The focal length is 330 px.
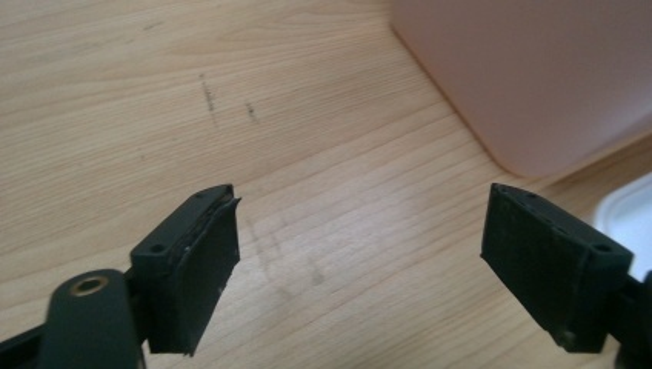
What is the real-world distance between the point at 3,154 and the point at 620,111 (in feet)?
0.955

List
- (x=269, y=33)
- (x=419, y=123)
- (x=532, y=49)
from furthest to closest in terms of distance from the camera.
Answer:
1. (x=269, y=33)
2. (x=419, y=123)
3. (x=532, y=49)

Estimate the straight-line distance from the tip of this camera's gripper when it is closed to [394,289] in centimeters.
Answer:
6.2

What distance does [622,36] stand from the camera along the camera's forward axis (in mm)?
106

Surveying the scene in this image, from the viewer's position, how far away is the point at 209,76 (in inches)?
8.01

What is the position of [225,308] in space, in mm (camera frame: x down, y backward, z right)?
(56, -150, -46)

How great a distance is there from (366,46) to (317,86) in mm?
46

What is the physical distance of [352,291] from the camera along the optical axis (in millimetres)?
154

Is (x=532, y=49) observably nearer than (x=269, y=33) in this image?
Yes

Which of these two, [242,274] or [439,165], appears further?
[439,165]

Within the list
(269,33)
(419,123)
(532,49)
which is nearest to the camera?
(532,49)

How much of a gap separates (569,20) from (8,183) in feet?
0.865

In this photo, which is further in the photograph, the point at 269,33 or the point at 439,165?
the point at 269,33

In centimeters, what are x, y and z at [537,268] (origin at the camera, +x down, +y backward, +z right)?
(2.0, -7.8, 5.0)

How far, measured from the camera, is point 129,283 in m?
0.065

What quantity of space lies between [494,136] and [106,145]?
0.685ft

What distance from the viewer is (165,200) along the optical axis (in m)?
0.170

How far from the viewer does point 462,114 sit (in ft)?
0.622

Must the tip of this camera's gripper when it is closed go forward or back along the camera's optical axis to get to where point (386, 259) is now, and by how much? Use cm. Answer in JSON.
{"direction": "forward", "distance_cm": 4.6}

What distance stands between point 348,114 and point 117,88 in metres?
0.139

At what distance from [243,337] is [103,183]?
0.109 m

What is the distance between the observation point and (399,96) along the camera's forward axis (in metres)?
0.199

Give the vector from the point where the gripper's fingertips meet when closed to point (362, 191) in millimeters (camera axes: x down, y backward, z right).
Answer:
(-4, -60, 9)

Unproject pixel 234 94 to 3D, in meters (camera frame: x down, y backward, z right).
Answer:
(-0.054, -0.198, -0.055)

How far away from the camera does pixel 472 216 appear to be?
0.169 meters

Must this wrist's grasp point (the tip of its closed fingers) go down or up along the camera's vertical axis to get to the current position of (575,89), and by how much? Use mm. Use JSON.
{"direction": "up", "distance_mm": 44}

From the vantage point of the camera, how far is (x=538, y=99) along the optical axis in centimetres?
14.1
